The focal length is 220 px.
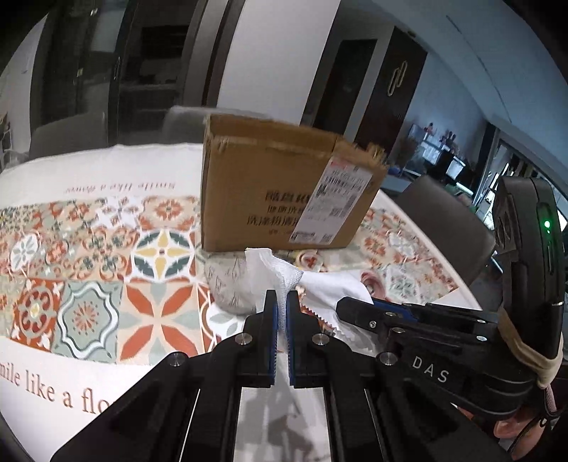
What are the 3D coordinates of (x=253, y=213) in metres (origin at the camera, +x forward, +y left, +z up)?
(0.246, 0.032, 0.033)

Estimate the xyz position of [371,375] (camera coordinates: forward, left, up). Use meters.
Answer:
(0.064, -0.033, -0.049)

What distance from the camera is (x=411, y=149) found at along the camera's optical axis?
2.29 metres

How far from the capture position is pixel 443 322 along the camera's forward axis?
118mm

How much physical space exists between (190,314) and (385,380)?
0.20 m

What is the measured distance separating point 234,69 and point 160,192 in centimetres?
114.5

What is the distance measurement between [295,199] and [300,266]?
9.6 centimetres

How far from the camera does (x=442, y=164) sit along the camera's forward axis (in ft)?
9.12

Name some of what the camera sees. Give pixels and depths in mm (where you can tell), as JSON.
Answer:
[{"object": "cardboard box", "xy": [284, 188], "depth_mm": 236}, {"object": "tile-patterned cloth", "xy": [89, 256]}]

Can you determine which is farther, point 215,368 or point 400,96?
point 400,96

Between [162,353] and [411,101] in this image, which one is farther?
[411,101]

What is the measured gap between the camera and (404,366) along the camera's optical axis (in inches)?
2.42

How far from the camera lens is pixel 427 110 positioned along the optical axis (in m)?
2.20

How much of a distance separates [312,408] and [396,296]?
0.713ft

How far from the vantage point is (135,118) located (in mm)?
2269

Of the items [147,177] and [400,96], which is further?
[400,96]

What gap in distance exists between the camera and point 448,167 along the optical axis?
2.73 meters

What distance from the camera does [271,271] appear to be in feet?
0.45
